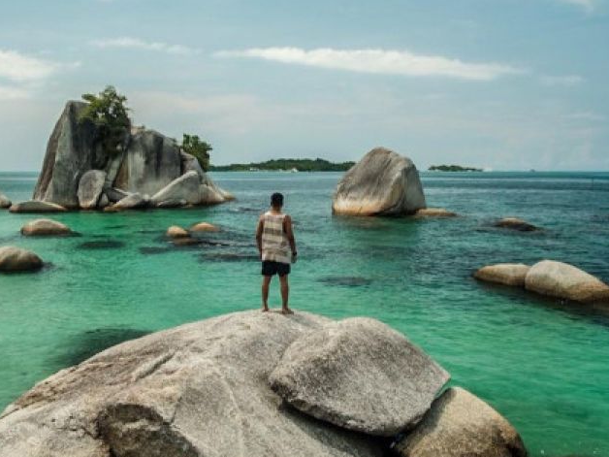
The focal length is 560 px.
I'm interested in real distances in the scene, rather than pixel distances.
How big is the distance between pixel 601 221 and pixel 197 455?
4332 centimetres

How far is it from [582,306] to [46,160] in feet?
168

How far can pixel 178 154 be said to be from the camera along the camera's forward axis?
2297 inches

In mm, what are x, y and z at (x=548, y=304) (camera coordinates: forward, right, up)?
(17708, 7423, -2341)

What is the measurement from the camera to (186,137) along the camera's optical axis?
2913 inches

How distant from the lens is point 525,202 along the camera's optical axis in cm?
6725

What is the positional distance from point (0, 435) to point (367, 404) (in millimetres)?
4322

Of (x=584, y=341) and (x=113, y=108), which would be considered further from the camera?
(x=113, y=108)

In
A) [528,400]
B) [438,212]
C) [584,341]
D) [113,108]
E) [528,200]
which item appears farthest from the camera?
[528,200]

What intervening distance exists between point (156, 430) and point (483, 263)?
21263 mm

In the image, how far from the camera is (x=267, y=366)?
7391 mm

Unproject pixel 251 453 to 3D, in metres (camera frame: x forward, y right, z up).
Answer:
(5.93, -0.57, -2.41)

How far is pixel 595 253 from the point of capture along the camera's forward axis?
27603 millimetres

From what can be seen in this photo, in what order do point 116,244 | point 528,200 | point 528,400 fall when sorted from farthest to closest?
point 528,200 > point 116,244 > point 528,400

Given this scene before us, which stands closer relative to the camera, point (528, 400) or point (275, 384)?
point (275, 384)

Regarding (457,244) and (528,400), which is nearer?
(528,400)

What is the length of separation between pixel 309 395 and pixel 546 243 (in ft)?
92.4

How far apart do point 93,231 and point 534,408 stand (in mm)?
31873

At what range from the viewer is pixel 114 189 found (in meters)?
53.6

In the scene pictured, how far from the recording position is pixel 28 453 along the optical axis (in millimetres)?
5825

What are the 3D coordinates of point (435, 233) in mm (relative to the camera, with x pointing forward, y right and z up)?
(34775, 7891, -336)

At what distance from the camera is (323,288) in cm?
1995

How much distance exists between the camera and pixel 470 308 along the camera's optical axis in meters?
17.3
